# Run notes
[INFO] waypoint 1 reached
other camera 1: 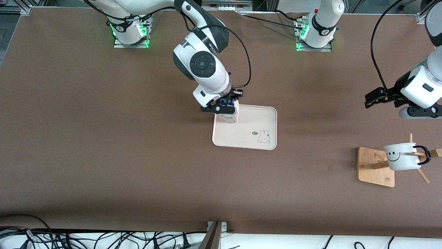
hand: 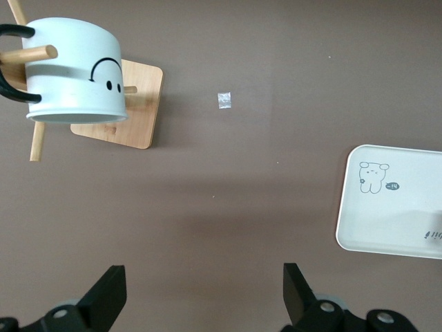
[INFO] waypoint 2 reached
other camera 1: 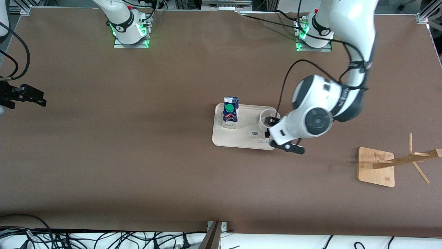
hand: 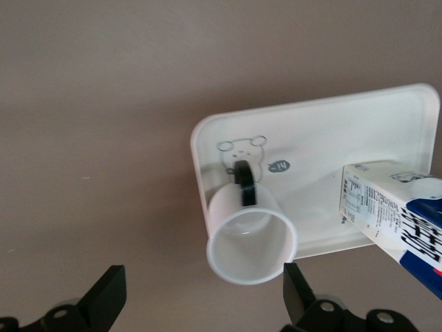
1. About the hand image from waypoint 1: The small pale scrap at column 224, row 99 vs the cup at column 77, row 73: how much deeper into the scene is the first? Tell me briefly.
Close to 28.2 cm.
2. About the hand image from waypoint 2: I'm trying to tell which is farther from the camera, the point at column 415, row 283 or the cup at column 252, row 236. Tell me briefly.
My answer is the point at column 415, row 283.
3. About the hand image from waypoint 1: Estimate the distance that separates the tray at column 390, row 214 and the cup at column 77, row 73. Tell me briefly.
59.7 cm or so.
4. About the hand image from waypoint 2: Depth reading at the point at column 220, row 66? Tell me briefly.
Roughly 29.9 cm.
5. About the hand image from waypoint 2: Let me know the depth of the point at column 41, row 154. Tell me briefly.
31.2 cm from the camera.
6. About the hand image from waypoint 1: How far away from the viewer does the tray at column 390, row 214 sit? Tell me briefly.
It's roughly 54.9 cm from the lens.
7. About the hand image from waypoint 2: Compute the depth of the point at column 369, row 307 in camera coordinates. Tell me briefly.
I'd say 44.7 cm.
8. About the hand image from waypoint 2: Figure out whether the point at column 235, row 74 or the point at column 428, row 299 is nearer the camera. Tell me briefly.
The nearer one is the point at column 235, row 74.
